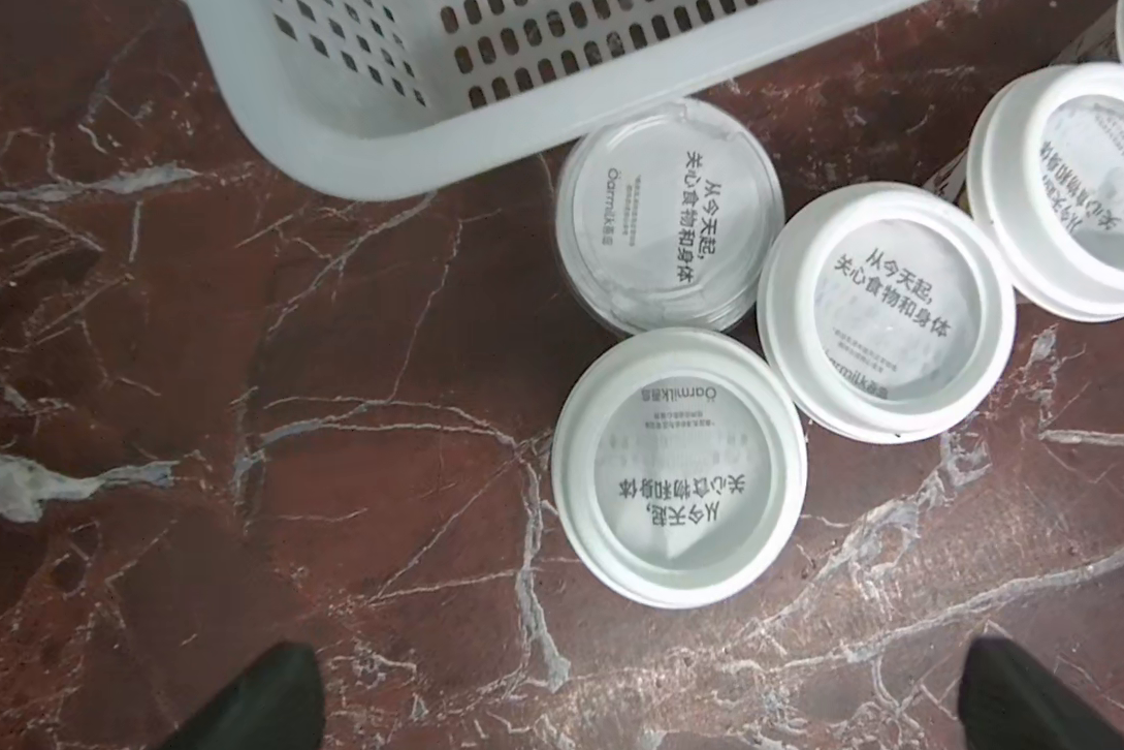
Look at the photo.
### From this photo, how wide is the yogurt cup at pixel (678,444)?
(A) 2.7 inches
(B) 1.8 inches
A

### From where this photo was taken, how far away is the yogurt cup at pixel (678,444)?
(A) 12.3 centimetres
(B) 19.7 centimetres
B

